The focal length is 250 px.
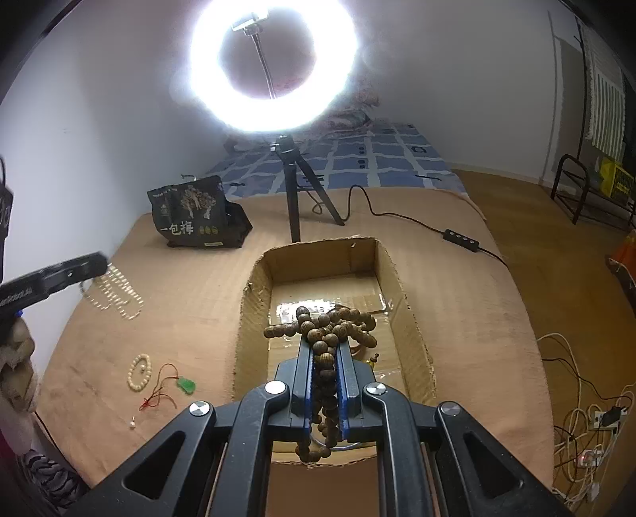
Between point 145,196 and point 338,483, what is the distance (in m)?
0.941

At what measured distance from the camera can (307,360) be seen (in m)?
0.095

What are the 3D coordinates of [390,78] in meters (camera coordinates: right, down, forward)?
(0.423, -1.183, 1.072)

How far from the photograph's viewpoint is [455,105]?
1105 mm

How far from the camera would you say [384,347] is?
275 millimetres

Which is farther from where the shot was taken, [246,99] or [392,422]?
[246,99]

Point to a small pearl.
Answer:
(132, 424)

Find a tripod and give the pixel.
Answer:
(292, 199)

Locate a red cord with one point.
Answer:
(156, 395)

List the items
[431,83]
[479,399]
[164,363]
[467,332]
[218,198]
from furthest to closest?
[431,83], [218,198], [164,363], [467,332], [479,399]

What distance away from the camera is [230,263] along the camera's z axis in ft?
1.431

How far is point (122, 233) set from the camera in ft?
1.948

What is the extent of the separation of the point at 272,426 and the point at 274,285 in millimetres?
310

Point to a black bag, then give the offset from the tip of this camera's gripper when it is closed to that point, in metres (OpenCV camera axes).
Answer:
(195, 215), offset (-0.257, -0.161, 0.317)

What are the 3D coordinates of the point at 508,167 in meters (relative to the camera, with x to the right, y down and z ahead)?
(1.415, -0.811, 1.291)

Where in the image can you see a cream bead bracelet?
(140,372)

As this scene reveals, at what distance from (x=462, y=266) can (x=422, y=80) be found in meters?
1.414

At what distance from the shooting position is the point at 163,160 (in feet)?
2.367

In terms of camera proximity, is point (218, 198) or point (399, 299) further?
point (218, 198)

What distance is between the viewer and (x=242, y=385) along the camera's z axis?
21.2 cm

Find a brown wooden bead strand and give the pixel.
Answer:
(322,330)

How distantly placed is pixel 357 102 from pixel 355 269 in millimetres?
908

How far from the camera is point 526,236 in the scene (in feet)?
2.893
